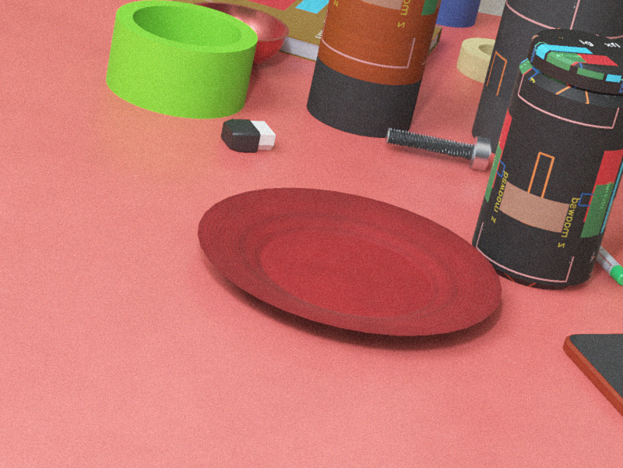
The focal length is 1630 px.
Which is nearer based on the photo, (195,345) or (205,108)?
(195,345)

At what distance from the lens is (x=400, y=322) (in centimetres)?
86.9

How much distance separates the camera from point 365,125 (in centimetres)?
113.0

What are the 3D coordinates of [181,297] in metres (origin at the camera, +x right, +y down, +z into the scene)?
(-0.069, 0.034, 0.868)

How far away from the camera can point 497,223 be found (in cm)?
96.1

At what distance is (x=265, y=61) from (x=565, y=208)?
340 millimetres

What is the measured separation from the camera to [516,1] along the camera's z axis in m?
1.121

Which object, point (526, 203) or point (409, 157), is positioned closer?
point (526, 203)

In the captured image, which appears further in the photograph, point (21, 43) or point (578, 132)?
point (21, 43)

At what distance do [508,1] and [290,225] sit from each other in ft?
0.904

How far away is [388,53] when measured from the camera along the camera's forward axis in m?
1.108

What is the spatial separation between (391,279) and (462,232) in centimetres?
10.6

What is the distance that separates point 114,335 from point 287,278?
125 mm

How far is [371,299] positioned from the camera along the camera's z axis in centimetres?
90.2

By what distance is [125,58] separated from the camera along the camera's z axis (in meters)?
1.095

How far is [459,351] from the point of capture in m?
0.877

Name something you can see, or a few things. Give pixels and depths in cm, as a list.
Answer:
- bolt (445, 147): 111.0 cm

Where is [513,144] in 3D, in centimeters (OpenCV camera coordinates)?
(11.7, -5.2, 94.4)
